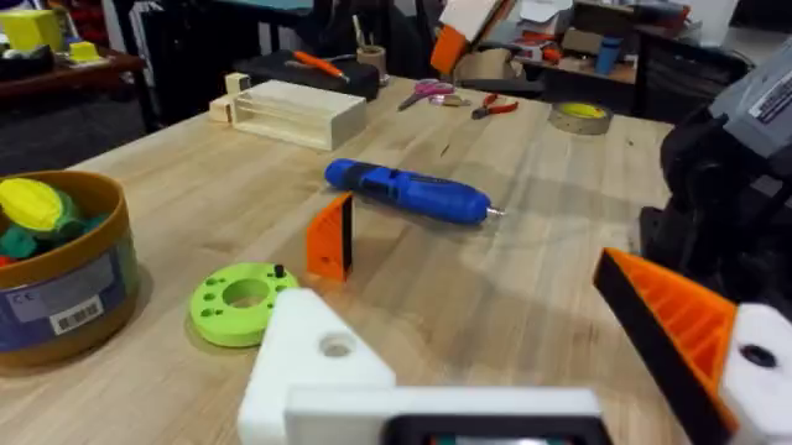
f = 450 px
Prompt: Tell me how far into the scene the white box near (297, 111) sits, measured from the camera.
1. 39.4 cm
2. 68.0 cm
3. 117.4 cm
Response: 2

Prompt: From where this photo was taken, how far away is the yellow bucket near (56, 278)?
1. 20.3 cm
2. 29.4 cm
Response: 2

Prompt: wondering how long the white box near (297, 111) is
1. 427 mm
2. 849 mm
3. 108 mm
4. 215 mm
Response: 4

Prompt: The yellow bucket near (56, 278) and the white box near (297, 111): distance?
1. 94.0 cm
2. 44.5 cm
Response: 2

